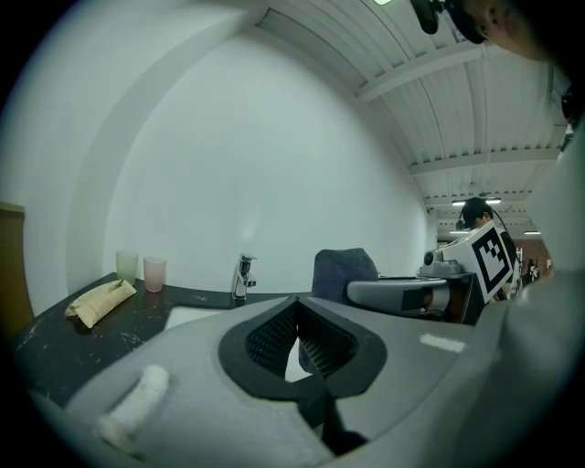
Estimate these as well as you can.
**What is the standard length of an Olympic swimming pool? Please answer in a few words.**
50 metres

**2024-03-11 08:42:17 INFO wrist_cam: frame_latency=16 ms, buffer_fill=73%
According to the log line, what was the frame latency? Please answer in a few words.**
16 ms

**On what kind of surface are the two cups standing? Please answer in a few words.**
A dark, marble-patterned countertop

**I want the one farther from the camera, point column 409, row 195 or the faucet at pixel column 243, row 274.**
Point column 409, row 195

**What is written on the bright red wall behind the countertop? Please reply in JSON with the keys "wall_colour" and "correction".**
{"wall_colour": "white", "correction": "The wall behind the countertop is plain white rather than bright red, and no writing is visible on it."}

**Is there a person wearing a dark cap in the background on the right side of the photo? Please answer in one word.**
Yes

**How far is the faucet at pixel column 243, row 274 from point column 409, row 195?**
262.0 centimetres

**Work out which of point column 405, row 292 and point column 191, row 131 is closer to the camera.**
Point column 405, row 292

